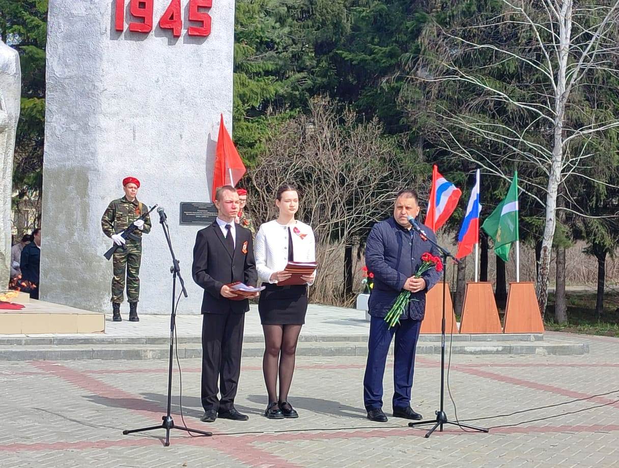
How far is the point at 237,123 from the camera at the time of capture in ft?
93.0

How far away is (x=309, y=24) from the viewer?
35594 millimetres

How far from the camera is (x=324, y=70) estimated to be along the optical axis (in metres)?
34.7

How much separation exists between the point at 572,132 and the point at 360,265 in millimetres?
13002

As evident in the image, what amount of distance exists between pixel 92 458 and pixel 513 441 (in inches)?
133

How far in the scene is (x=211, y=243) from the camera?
776 centimetres

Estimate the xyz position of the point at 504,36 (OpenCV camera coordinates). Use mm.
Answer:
(5817, -5893, 26969)

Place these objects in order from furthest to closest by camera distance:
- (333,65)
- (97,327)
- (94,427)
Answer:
(333,65)
(97,327)
(94,427)

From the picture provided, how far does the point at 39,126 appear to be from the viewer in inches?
1079

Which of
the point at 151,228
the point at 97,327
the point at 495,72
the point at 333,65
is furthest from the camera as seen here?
the point at 333,65

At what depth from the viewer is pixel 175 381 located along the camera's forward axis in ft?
33.6

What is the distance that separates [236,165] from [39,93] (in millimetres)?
15416

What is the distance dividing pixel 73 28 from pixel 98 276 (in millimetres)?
4533

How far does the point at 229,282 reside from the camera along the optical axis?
7.77m

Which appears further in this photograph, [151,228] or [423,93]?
[423,93]

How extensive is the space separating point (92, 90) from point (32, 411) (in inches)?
365

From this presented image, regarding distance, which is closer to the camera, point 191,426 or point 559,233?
point 191,426

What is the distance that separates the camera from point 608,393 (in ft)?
33.3

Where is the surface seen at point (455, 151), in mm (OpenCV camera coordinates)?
(4370, -2478, 27047)

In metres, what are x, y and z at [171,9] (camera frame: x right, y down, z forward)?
(-2.52, -4.10, 16.45)

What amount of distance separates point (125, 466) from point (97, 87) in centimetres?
1120

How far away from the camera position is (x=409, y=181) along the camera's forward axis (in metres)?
29.5

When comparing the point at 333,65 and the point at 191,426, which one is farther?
the point at 333,65
